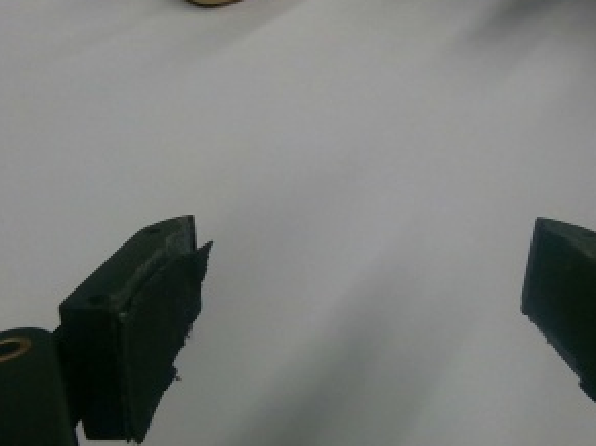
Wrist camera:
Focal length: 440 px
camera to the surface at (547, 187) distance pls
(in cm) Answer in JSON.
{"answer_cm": 21.9}
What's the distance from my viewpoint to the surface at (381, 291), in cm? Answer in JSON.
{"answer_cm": 18.3}
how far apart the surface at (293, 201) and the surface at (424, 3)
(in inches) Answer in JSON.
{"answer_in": 7.9}
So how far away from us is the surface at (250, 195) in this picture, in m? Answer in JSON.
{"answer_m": 0.206}
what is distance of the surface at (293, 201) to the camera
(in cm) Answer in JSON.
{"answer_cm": 20.5}
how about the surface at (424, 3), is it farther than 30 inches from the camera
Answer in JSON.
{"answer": false}
